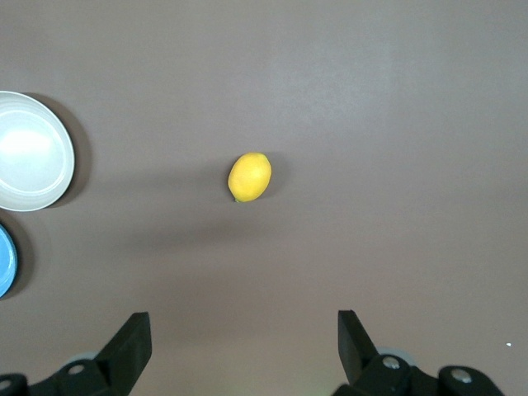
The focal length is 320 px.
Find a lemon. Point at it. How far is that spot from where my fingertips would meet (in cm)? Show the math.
Where the fingertips would meet: pixel (245, 315), depth: about 16.4 cm
Lemon: pixel (250, 175), depth: about 49.5 cm
Forward = object depth - fingertip depth = 49.5 - 16.4 = 33.1 cm
Right of the fingertips: about -1.3 cm
Down from the fingertips: about -9.7 cm
Distance = sqrt(forward^2 + right^2 + down^2) = sqrt(33.1^2 + (-1.3)^2 + (-9.7)^2) = 34.5 cm
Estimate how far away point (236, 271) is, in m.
0.59
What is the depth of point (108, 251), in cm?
58.6
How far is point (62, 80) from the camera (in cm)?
52.1
